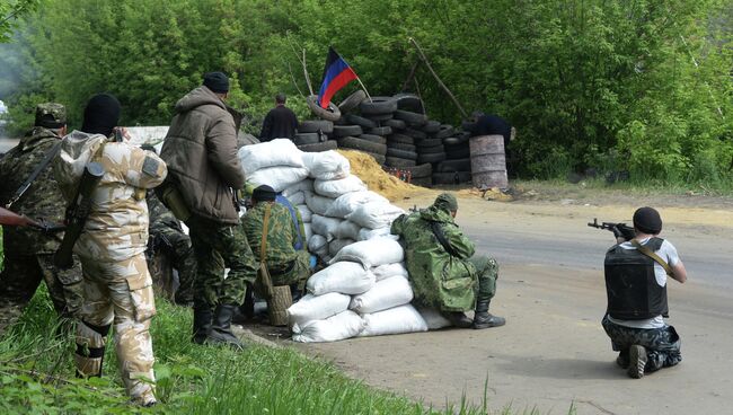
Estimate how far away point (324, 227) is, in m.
11.133
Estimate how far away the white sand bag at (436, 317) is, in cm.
953.9
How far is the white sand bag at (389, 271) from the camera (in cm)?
950.0
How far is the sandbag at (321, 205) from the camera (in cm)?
1128.9
